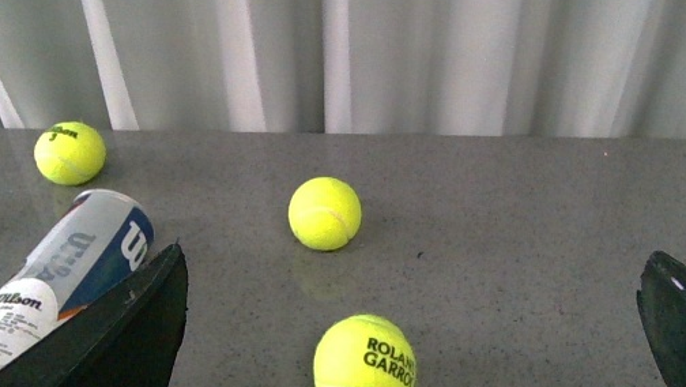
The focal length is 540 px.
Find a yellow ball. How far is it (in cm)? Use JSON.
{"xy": [364, 359], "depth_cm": 33.3}
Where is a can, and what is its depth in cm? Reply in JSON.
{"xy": [101, 240], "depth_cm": 42.2}
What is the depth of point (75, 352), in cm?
7.1
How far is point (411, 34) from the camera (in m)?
0.675
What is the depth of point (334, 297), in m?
0.461
